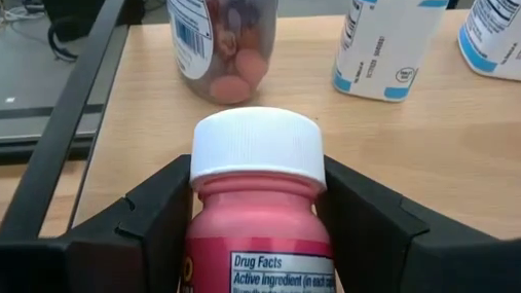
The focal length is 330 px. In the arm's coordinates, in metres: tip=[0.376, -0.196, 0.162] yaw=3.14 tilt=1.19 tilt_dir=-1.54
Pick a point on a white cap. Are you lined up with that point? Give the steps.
White cap: pixel (257, 143)
Going straight down, the gripper lands at: (257, 206)
Gap right in the picture ≈ 0.000 m
Gap up in the picture ≈ -0.015 m (measured parallel to the ground, though from here the point appears above the landing spot)
Picture right, in the arm's axes = (cos(yaw), sin(yaw)) = (cos(3.14), sin(3.14)) = (-1.000, 0.002)
Picture up, in the arm's axes = (-sin(yaw), cos(yaw)) = (-0.002, -1.000)
Move = gap right · picture right + gap up · picture up = 0.000 · (-1.000, 0.002) + (-0.015) · (-0.002, -1.000) = (0.000, 0.015) m
Goal = tip + move = (0.376, -0.196) + (0.000, 0.015) = (0.376, -0.181) m
Length of the move = √(0.000² + 0.015²) = 0.015 m
Lined up (within 0.02 m)? 0.015 < 0.02, so yes
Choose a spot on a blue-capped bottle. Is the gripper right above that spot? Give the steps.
Blue-capped bottle: pixel (222, 6)
Going straight down, the gripper lands at: (257, 206)
Gap right in the picture ≈ -0.008 m
Gap up in the picture ≈ 0.054 m
Picture right, in the arm's axes = (cos(yaw), sin(yaw)) = (cos(3.14), sin(3.14)) = (-1.000, 0.002)
Picture up, in the arm's axes = (-sin(yaw), cos(yaw)) = (-0.002, -1.000)
Move = gap right · picture right + gap up · picture up = -0.008 · (-1.000, 0.002) + 0.054 · (-0.002, -1.000) = (0.008, -0.054) m
Goal = tip + move = (0.376, -0.196) + (0.008, -0.054) = (0.384, -0.250) m
Length of the move = √(0.008² + (-0.054)²) = 0.055 m
Lined up (within 0.02 m)? 0.055 ≥ 0.02, so no
